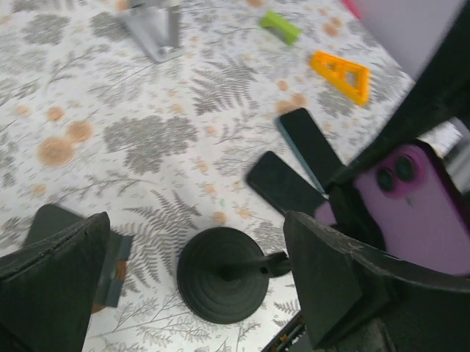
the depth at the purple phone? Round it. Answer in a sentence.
From where the picture was taken, the purple phone is about 16 centimeters away.
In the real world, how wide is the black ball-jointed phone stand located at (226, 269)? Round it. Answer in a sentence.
The true width of the black ball-jointed phone stand located at (226, 269) is 11 centimeters.
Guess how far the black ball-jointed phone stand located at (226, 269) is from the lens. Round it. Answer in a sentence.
Looking through the camera, the black ball-jointed phone stand located at (226, 269) is about 37 centimeters away.
